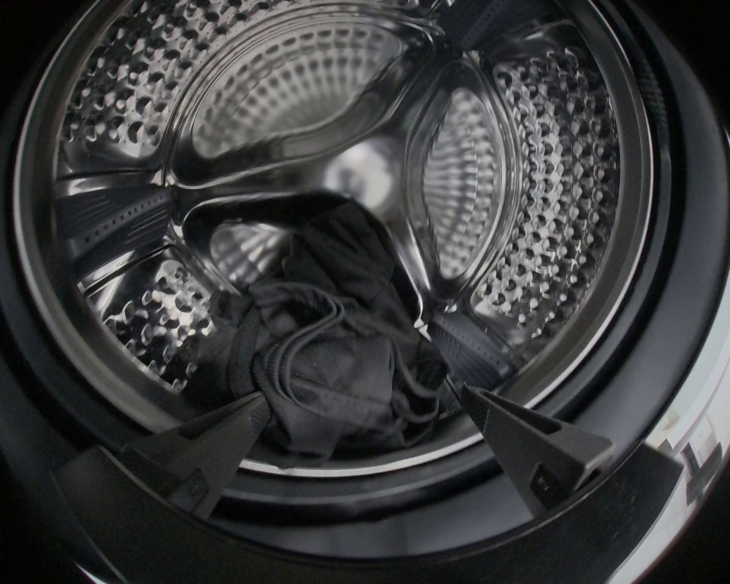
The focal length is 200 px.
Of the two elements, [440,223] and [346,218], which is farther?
[440,223]

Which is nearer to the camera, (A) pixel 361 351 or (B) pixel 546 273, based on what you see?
(A) pixel 361 351

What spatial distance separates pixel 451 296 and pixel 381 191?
0.216 metres

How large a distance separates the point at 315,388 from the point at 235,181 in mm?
239

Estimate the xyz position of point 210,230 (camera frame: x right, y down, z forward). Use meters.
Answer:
(-0.200, -0.079, 0.210)

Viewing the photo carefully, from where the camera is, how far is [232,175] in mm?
184

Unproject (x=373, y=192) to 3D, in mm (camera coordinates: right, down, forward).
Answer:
(10, -115, 213)

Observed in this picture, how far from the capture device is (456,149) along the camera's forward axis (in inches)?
8.74

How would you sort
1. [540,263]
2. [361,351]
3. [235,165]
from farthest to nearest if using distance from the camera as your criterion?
[540,263]
[235,165]
[361,351]

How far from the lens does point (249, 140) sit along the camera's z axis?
168mm

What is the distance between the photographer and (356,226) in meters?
0.192

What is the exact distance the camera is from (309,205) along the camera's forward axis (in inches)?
8.42

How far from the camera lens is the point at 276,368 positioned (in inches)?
3.47

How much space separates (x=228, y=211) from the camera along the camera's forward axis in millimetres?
206

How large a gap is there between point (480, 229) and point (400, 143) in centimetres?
19.3

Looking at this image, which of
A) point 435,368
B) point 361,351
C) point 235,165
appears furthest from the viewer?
point 235,165

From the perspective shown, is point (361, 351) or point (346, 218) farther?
point (346, 218)

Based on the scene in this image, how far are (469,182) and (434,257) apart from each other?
5.09 inches

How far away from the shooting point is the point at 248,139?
0.549 ft

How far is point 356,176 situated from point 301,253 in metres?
0.109

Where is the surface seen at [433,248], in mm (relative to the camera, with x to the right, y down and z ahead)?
(102, -64, 278)

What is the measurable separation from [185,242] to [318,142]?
204mm

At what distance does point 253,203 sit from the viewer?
8.08 inches
